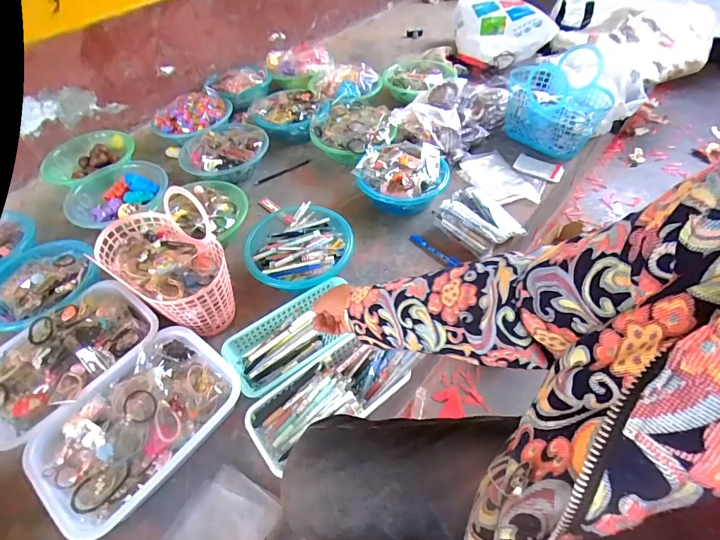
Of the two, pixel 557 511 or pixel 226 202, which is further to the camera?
pixel 226 202

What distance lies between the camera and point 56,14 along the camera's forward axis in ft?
3.466

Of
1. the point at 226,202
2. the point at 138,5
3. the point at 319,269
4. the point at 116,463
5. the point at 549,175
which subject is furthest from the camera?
the point at 138,5

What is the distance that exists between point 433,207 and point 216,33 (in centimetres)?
109.0

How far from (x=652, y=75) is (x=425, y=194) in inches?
41.18

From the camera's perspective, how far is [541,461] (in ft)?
0.724

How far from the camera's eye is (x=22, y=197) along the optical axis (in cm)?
110.4

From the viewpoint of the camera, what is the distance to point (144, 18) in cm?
120.5

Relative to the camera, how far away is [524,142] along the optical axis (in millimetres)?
1136

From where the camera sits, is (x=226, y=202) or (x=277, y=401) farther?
(x=226, y=202)

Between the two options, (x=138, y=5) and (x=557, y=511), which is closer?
(x=557, y=511)

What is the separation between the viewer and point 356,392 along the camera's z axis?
0.681 meters

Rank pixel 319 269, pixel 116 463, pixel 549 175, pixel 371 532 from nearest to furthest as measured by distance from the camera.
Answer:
pixel 371 532
pixel 116 463
pixel 319 269
pixel 549 175

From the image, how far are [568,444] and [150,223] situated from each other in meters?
0.800

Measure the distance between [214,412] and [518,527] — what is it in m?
0.550

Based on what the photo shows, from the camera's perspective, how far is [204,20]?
1.362 metres

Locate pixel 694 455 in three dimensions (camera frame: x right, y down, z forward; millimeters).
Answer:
(108, 60, 126)

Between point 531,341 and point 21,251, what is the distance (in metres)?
1.078

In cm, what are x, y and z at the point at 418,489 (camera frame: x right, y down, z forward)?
(5.6, 21.1, 37.5)

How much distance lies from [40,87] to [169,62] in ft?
1.279

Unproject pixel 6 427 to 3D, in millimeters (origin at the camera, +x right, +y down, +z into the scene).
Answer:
(-548, 244, 607)

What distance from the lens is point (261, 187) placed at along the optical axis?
1094 mm

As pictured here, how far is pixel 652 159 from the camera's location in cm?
139.1
